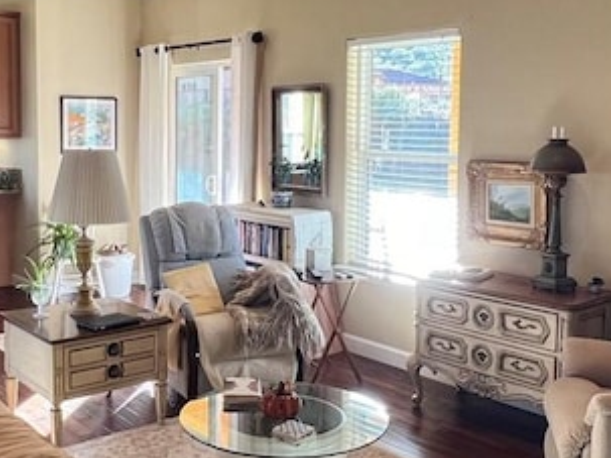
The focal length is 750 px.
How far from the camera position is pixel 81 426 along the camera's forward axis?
12.4 ft

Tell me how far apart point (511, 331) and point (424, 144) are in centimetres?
140

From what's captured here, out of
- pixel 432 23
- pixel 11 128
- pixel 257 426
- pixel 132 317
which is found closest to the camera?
pixel 257 426

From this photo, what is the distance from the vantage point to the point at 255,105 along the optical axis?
5.65 m

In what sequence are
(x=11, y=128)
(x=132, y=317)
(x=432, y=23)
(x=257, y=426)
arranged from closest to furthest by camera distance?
(x=257, y=426), (x=132, y=317), (x=432, y=23), (x=11, y=128)

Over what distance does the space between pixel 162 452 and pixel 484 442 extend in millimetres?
1527

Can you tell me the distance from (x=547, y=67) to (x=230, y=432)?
99.6 inches

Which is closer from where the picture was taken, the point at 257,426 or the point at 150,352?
the point at 257,426

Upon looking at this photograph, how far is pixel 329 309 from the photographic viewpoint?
5014 mm

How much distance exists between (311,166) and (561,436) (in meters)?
2.86

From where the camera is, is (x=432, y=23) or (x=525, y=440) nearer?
(x=525, y=440)

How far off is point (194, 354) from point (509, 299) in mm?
1617

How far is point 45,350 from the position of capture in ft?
10.9

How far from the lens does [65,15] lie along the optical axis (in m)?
6.44

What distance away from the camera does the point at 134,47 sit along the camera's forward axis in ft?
22.7

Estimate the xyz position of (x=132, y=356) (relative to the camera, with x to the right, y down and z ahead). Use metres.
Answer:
(-0.82, 0.59, 3.53)

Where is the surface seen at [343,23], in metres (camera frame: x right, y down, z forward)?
(0.25, -1.38, 4.96)

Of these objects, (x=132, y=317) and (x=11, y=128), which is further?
(x=11, y=128)

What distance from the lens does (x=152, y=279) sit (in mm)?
4309

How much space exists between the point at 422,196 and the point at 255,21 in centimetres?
204

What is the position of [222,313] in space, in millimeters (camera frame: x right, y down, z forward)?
(-441, 441, 3978)

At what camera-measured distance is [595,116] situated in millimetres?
3793

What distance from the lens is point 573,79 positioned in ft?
12.7
